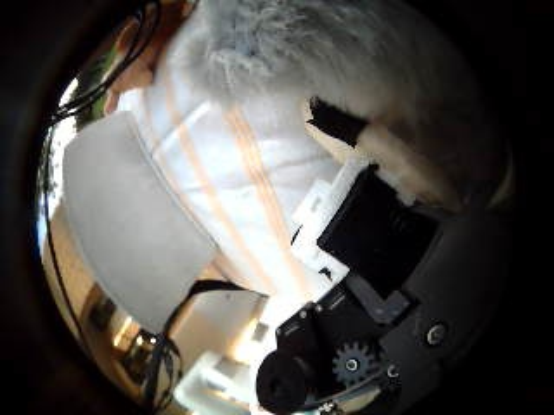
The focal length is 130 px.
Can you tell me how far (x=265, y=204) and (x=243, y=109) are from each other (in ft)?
0.237

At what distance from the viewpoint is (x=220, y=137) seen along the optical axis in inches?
3.49

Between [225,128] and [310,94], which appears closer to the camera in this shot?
[310,94]

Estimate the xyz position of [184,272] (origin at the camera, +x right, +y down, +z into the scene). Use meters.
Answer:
(-0.117, 0.088, 0.134)

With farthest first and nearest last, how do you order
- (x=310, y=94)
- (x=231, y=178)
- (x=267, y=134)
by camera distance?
(x=231, y=178)
(x=267, y=134)
(x=310, y=94)

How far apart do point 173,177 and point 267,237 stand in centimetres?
14.2

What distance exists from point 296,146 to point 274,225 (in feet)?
0.232

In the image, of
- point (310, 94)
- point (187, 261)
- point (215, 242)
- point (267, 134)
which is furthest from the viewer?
point (215, 242)

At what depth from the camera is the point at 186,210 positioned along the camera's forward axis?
0.539ft

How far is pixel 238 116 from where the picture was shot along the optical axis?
0.076 m

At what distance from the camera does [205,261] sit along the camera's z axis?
0.161m

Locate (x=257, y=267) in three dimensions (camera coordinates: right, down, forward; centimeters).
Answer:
(-2.8, 9.2, 17.9)

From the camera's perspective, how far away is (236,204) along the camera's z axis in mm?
121

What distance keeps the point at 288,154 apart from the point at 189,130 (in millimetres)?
94

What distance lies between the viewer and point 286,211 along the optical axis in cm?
10.4

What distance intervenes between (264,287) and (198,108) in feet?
0.921

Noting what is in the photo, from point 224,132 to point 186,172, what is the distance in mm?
76

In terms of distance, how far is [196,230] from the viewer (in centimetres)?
16.6

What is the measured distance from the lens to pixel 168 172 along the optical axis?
0.141 metres

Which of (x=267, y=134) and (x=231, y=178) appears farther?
(x=231, y=178)

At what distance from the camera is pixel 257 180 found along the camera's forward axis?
0.098 metres

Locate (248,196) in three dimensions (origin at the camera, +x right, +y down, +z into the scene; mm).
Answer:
(-24, -6, 110)
